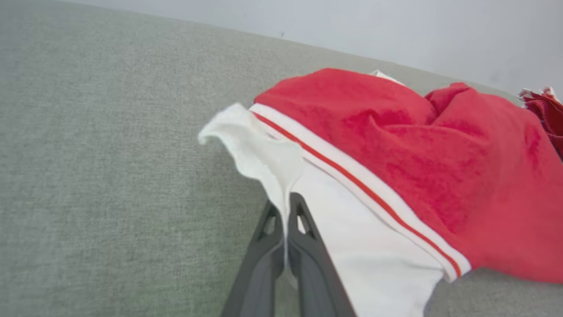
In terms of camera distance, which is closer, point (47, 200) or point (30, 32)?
point (47, 200)

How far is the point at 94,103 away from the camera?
158 millimetres

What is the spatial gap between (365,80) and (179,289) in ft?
0.519

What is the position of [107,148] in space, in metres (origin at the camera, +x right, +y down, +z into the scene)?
(-0.097, -0.006, 0.140)

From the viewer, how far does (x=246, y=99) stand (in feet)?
0.641

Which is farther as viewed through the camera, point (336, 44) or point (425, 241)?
point (336, 44)

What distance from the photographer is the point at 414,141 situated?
14.3 cm

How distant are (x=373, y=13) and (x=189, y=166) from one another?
2.009 ft

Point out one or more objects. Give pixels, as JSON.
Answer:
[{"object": "white sleeve", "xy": [270, 153]}]

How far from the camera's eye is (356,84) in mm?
168

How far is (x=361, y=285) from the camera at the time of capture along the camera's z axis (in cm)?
11.7

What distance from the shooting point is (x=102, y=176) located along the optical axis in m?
0.129

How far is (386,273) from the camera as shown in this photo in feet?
0.396

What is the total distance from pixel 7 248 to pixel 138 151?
69mm

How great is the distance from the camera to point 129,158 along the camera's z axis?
138 millimetres

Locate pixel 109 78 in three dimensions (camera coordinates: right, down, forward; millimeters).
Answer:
(-122, -57, 177)

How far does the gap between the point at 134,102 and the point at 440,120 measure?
0.636 feet

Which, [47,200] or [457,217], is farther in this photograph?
[457,217]
